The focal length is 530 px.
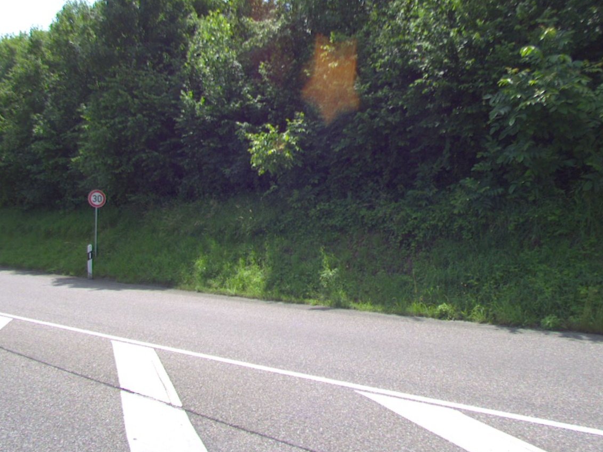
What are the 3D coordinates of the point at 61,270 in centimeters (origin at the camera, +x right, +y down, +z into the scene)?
(-883, 159, 1925)

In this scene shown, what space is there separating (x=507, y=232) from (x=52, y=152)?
64.2ft

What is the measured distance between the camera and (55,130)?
23278 mm

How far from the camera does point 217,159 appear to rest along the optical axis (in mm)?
17313

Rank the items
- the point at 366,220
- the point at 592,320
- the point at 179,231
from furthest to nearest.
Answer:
the point at 179,231 → the point at 366,220 → the point at 592,320

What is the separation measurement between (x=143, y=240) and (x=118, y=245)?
40.0 inches

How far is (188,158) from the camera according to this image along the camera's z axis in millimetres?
20822

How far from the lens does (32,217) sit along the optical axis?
86.0 ft

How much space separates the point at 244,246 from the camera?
1491 centimetres

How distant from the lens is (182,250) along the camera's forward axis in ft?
52.4

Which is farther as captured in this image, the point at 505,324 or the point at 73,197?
the point at 73,197

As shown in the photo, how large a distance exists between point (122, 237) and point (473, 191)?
12.6 m

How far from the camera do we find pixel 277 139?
1382cm

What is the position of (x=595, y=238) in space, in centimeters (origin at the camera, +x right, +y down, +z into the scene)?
(533, 22, 987)

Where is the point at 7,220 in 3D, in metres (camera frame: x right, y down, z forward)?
(-15.61, -0.31, 27.70)

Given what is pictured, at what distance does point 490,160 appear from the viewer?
12825mm

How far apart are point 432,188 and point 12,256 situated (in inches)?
760

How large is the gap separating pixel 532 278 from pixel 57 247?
18185 mm

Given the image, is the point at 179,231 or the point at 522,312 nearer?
the point at 522,312

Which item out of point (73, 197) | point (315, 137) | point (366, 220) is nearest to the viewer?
point (366, 220)

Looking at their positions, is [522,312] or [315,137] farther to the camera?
[315,137]

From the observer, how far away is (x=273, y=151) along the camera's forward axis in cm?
1360

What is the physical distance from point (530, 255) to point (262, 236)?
23.2ft
